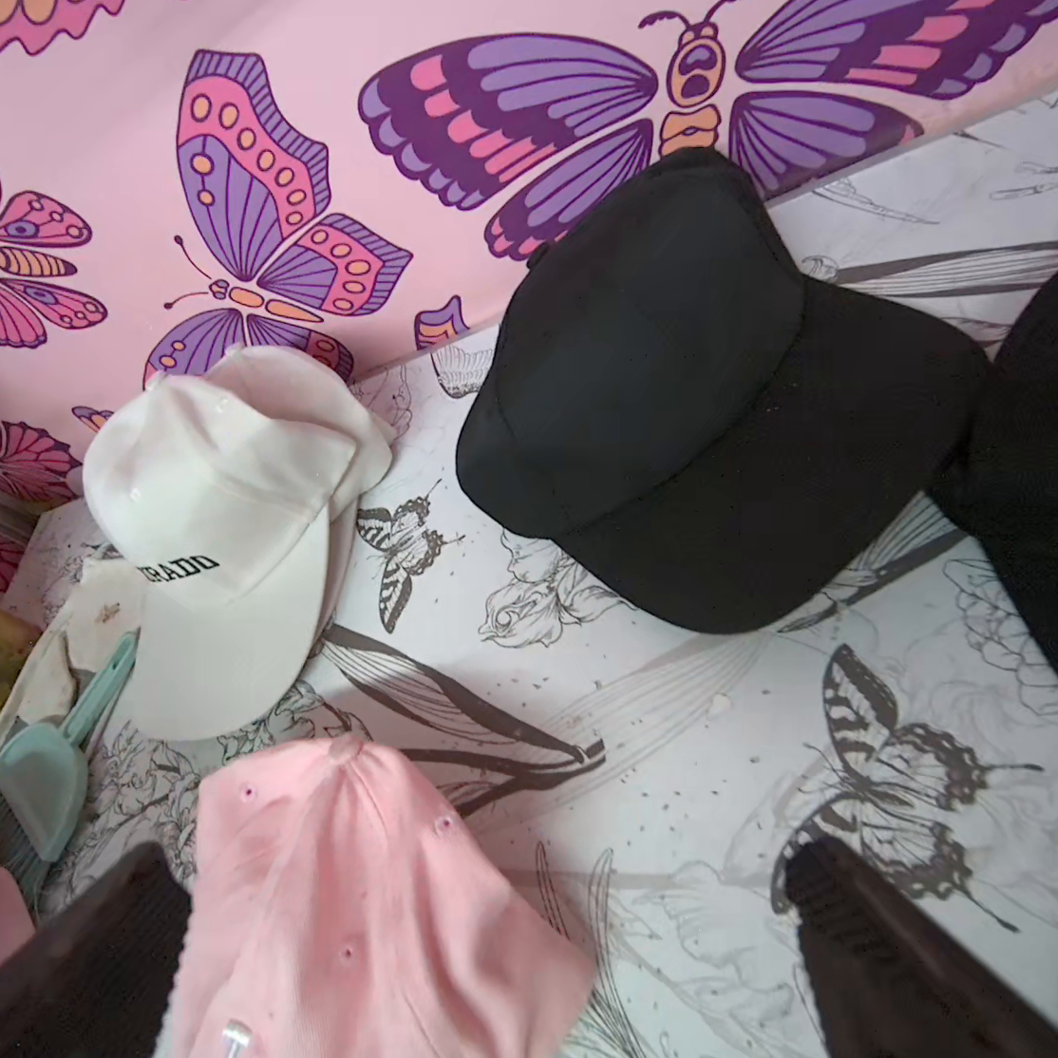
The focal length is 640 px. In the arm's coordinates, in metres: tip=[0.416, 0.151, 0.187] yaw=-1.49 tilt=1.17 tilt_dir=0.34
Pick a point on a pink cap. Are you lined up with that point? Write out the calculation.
Pink cap: pixel (375, 970)
Where the gripper would land if it went straight down: (752, 962)
Gap right in the picture ≈ -0.114 m
Gap up in the picture ≈ -0.003 m
Picture right, in the arm's axes = (cos(yaw), sin(yaw)) = (cos(-1.49), sin(-1.49)) = (0.081, -0.997)
Picture up, in the arm's axes = (-sin(yaw), cos(yaw)) = (0.997, 0.081)
Move = gap right × picture right + gap up × picture up = -0.114 × (0.081, -0.997) + (-0.003) × (0.997, 0.081) = (-0.012, 0.113) m
Goal = tip + move = (0.416, 0.151) + (-0.012, 0.113) = (0.404, 0.264) m
Length of the move = √((-0.012)² + 0.113²) = 0.114 m
Lined up (within 0.02 m)? 0.114 ≥ 0.02, so no
